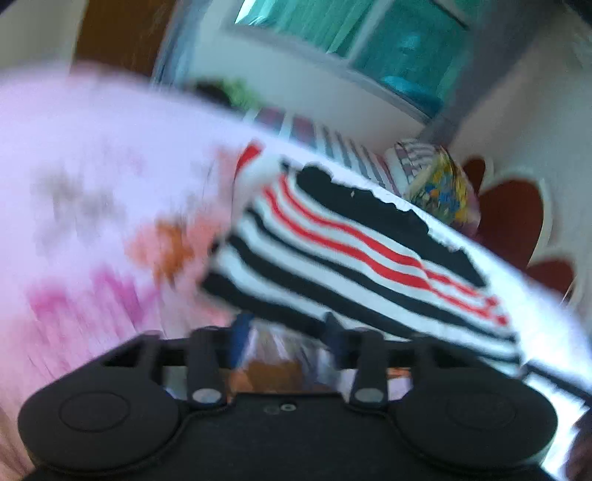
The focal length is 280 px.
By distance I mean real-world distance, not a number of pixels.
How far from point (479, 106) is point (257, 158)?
1973 mm

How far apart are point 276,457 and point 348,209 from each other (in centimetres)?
28.1

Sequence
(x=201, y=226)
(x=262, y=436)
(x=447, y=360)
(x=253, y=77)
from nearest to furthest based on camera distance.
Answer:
1. (x=262, y=436)
2. (x=447, y=360)
3. (x=201, y=226)
4. (x=253, y=77)

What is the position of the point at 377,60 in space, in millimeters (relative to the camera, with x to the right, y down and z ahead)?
(548, -1230, 1377)

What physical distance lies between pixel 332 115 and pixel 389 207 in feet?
4.79

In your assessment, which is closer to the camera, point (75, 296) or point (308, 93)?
point (75, 296)

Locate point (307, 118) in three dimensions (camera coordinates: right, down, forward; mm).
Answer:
(96, -848, 1596)

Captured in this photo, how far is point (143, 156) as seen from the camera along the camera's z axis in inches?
8.36

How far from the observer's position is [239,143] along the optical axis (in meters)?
0.32

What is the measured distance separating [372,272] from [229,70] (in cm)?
165.0

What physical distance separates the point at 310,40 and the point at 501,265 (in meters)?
1.61

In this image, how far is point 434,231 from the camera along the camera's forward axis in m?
0.41

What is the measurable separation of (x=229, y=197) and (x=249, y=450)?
211mm

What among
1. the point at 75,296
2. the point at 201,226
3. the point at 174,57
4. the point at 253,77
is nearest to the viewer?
the point at 75,296

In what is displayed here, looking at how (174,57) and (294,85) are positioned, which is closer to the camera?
(174,57)

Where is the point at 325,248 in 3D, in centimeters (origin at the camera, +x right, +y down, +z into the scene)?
(2.7, -0.3, 22.6)

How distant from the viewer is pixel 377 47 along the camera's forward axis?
132.1 cm

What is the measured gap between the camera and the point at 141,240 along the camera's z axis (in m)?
0.15

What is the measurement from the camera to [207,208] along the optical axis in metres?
0.21

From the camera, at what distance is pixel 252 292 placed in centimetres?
16.2

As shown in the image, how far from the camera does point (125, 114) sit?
250mm

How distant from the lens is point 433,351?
7.9cm

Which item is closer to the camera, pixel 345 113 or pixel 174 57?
pixel 174 57
